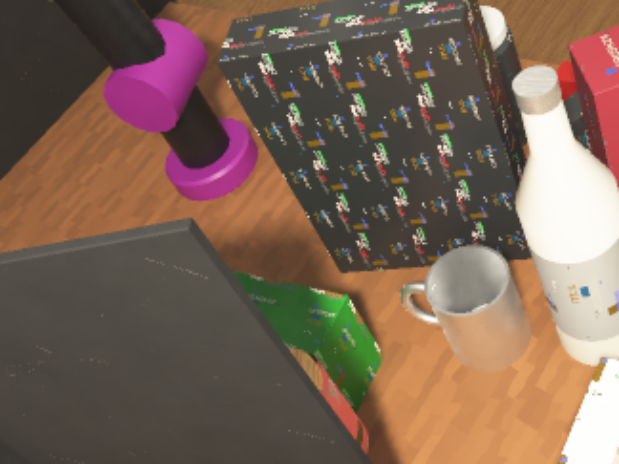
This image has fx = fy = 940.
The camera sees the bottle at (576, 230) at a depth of 667 millimetres.
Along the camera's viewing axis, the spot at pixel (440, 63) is 730 millimetres out.
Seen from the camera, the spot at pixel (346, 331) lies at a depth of 830 millimetres.
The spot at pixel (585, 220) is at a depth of 664 millimetres.
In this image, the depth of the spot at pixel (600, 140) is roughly 800 millimetres.
